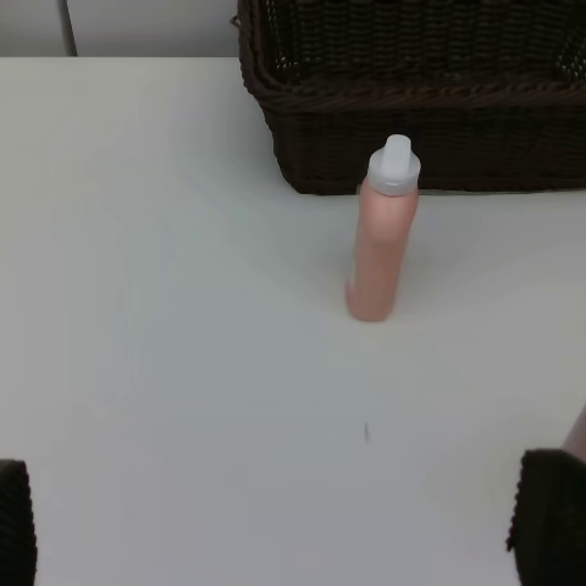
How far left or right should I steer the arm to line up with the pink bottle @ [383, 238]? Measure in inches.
2.8 inches right
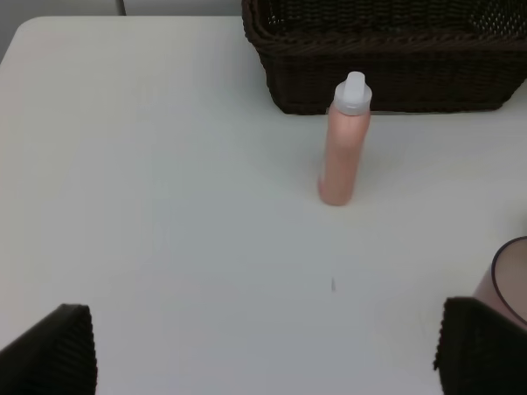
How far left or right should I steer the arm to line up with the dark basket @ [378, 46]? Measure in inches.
4.3 inches right
